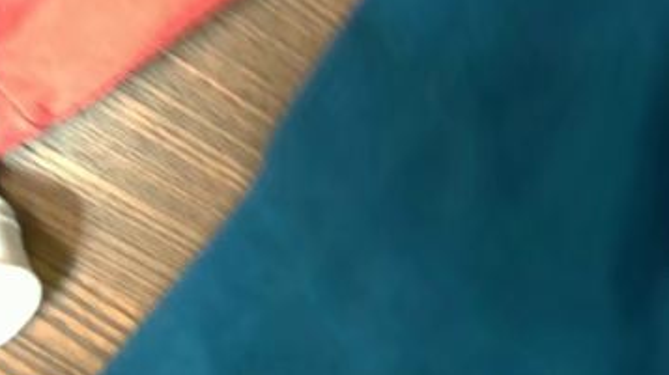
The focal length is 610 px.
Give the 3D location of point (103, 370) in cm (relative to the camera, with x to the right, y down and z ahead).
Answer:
(-6.5, 5.1, 16.4)

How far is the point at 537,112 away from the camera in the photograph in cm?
12.8

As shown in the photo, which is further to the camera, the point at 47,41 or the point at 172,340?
the point at 172,340

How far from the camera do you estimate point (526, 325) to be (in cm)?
14.9

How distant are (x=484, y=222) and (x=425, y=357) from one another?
0.04m

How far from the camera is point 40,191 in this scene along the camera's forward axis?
143 mm

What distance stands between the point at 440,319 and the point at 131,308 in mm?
80

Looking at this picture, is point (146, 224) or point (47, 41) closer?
point (47, 41)

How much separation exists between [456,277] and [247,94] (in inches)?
2.54

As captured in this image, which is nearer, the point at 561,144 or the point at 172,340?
the point at 561,144

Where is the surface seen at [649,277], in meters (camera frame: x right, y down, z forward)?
(0.073, 0.021, 0.142)

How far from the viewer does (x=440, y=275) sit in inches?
5.70

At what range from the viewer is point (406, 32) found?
0.404ft

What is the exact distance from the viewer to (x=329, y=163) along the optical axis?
135 millimetres

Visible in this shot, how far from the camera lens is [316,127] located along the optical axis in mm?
132

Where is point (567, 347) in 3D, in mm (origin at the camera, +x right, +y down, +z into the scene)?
(58, 40, 151)

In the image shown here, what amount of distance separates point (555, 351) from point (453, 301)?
3.0 centimetres

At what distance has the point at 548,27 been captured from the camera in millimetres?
121

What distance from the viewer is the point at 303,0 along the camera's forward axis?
12.2 cm

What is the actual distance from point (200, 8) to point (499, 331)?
0.334 ft

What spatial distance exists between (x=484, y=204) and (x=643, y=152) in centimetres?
3.4
